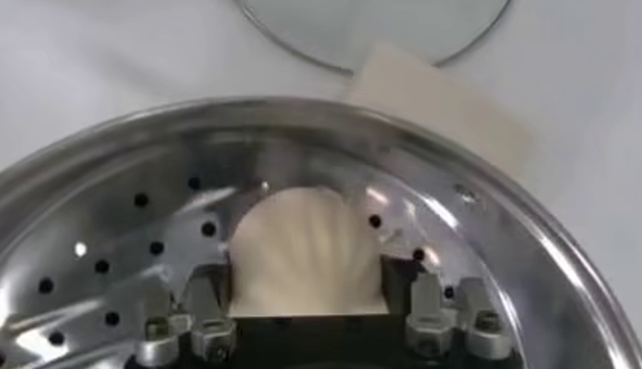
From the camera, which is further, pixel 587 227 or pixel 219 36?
pixel 587 227

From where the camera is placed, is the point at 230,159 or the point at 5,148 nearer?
the point at 230,159

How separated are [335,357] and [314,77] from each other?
284mm

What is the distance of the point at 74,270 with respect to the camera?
0.24 m

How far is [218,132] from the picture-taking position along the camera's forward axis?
244mm

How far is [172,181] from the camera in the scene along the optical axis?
0.25 meters

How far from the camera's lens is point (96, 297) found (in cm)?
24.6

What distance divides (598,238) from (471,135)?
14.4cm

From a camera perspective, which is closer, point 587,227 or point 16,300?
point 16,300

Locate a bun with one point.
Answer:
(303,258)

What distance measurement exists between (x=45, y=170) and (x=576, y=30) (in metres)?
0.44

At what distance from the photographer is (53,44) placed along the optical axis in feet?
1.17

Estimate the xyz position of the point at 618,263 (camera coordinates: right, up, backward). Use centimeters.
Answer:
(25.5, -6.7, -45.1)

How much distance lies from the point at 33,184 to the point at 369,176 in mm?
160

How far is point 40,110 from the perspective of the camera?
1.160ft

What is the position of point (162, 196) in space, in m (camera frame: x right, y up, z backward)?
(-0.078, -0.006, -0.247)

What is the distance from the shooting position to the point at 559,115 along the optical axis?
446mm

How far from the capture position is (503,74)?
17.15 inches
